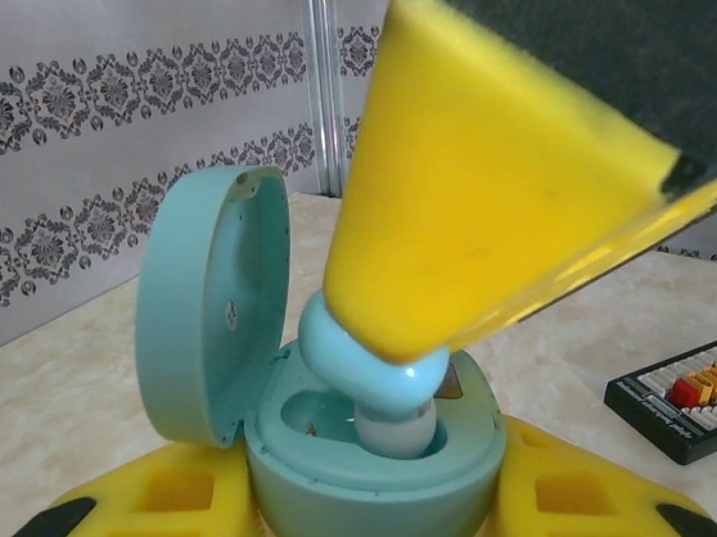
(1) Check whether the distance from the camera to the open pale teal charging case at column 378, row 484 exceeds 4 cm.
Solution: yes
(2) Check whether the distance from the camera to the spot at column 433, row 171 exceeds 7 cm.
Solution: no
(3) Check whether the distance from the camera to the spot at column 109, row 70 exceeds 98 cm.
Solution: no
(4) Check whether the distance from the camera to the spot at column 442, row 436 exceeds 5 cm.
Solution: yes
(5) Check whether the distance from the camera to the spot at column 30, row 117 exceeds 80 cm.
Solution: no
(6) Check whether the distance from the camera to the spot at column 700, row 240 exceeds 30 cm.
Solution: yes
